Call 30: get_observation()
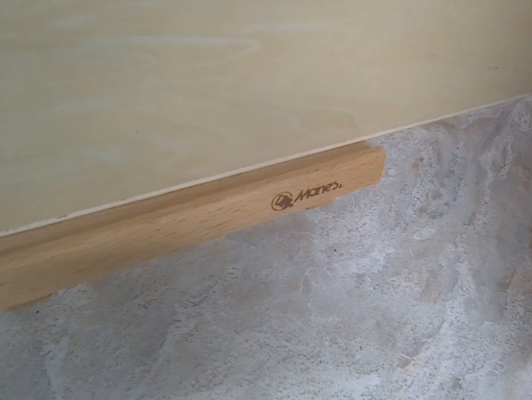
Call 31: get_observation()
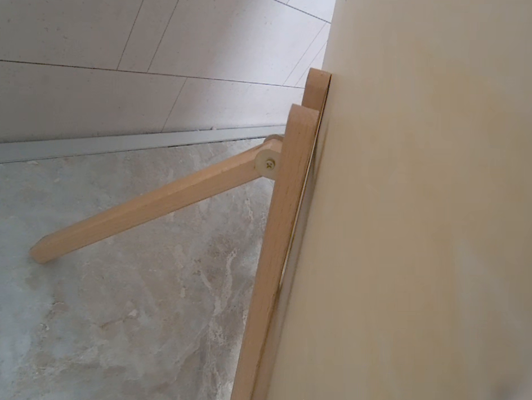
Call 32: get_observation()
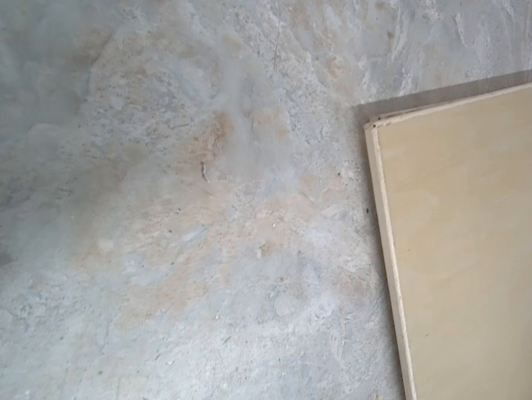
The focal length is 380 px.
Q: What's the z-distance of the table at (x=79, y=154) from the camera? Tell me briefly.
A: 6.2 in, roughly.
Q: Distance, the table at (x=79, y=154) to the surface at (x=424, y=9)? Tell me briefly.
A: I get 8.9 in.
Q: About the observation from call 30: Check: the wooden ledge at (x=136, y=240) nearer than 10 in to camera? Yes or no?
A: yes
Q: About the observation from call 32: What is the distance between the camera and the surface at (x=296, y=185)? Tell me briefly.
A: Roughly 8.1 in from the viewpoint.
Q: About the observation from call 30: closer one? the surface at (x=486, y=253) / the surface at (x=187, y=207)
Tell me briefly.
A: It's the surface at (x=187, y=207).
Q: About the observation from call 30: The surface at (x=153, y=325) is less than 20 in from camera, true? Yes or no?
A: yes
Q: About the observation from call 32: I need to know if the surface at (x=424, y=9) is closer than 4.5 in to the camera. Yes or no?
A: no
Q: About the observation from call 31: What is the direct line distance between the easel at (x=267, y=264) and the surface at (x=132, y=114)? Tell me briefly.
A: The distance is about 13.5 in.
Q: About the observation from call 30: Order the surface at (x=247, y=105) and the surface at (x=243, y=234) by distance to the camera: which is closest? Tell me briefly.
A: The nearer one is the surface at (x=247, y=105).
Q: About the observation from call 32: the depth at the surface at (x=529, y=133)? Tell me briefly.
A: It's 12.0 in away.
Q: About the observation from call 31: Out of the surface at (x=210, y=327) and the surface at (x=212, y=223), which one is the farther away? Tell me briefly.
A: That's the surface at (x=212, y=223).
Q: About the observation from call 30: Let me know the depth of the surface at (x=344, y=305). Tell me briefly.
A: Around 8.2 in.
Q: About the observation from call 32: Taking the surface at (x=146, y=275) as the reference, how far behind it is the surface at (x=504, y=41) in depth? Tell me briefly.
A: The surface at (x=504, y=41) sits 5.0 in further back.
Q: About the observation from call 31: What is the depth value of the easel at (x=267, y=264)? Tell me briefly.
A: 7.0 in.
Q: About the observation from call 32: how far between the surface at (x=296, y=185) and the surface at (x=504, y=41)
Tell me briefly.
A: About 9.4 in apart.
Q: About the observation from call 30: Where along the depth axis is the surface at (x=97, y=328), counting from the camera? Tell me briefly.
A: About 7.4 in.
